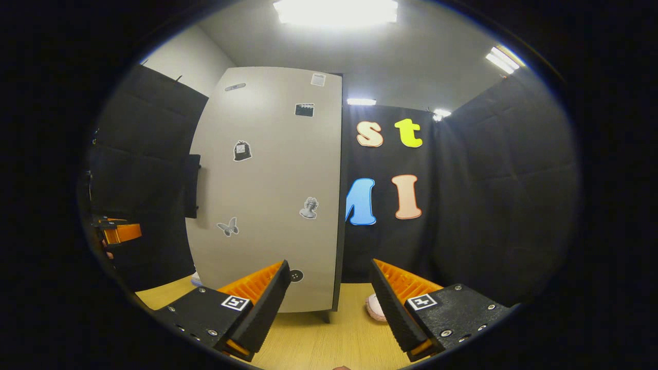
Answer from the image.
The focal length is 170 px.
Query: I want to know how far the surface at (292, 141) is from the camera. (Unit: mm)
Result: 331 millimetres.
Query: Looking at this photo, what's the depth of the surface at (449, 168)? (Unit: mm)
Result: 812 millimetres.
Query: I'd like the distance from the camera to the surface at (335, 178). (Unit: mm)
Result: 363 millimetres.
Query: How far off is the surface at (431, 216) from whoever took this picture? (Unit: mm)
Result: 860 millimetres.
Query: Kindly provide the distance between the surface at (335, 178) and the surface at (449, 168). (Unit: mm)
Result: 855 millimetres.
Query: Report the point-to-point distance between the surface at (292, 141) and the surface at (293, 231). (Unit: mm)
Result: 214 millimetres.
